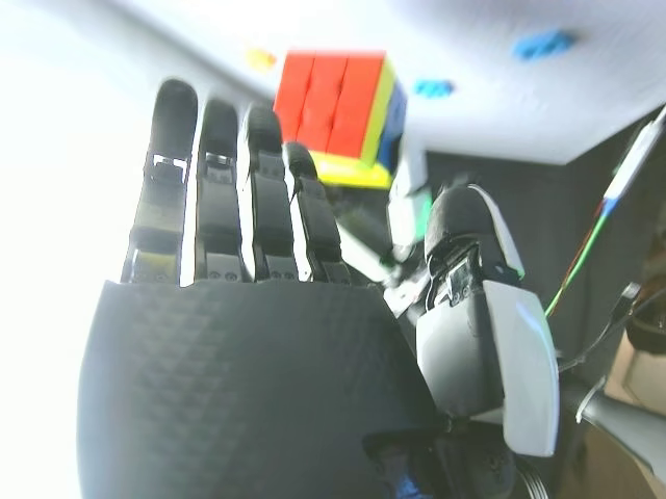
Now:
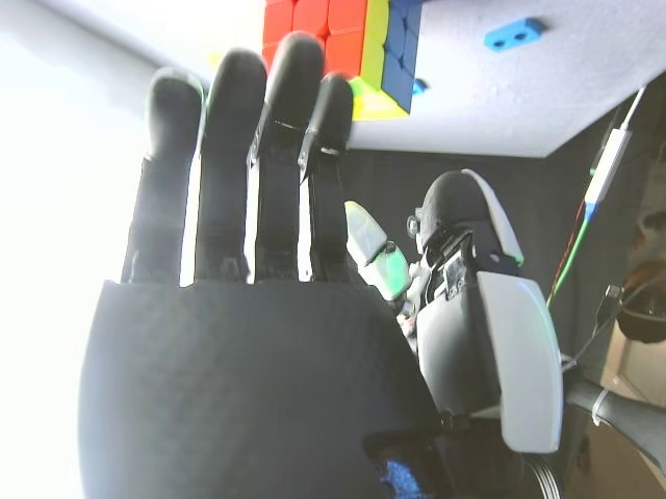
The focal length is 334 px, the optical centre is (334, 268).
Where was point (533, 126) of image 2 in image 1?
[556, 133]
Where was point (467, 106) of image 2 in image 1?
[492, 110]
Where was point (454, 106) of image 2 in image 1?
[478, 110]
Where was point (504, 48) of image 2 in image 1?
[533, 57]
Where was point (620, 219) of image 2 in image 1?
[637, 231]
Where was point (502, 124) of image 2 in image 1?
[524, 129]
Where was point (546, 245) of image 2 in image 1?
[561, 253]
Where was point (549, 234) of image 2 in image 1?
[565, 241]
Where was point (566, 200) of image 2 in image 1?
[584, 208]
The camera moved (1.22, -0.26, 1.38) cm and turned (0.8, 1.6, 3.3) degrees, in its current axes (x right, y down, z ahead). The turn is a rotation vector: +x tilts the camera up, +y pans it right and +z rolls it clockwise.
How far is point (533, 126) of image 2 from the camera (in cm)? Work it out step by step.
In image 1: (556, 133)
Lens distortion: too large to triangulate
Depth by eye: about 56.3 cm
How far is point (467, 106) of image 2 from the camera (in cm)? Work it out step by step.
In image 1: (492, 110)
Lens distortion: small
With the camera's turn undone = (492, 110) rotated by (-0.8, -1.6, -3.3) degrees = (471, 109)
Parallax in x = 471 - 467 = 4 px, too small to triangulate
Depth by eye: about 50.4 cm
